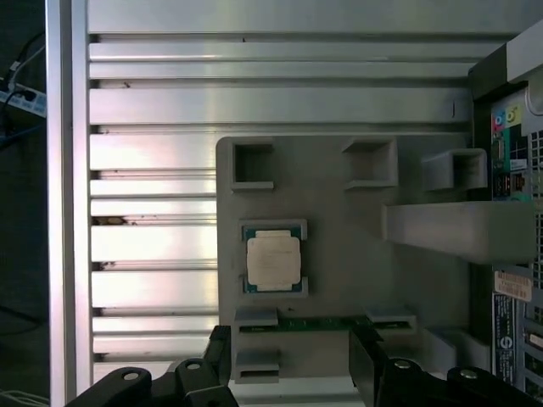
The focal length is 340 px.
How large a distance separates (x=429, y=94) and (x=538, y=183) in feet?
0.371

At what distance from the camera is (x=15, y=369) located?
108.2 centimetres

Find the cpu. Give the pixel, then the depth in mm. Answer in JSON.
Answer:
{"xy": [273, 260], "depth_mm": 269}

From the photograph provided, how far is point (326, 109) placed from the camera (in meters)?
0.291

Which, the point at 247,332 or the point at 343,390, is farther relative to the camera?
the point at 343,390

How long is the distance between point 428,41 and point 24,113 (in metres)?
1.203

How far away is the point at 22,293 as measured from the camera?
1.077 m

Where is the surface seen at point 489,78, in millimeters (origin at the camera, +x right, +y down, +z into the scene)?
(170, -101, 257)

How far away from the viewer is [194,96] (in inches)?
11.41

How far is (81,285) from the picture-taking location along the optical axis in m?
0.286

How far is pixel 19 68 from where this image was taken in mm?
1063

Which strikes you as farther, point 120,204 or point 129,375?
point 120,204

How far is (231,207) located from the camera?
0.927ft

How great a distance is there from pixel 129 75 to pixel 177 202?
0.386ft

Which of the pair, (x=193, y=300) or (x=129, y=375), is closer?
(x=129, y=375)

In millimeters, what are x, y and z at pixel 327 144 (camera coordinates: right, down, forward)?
(48, -54, 285)

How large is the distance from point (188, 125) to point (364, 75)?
159 millimetres

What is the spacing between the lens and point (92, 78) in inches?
11.36
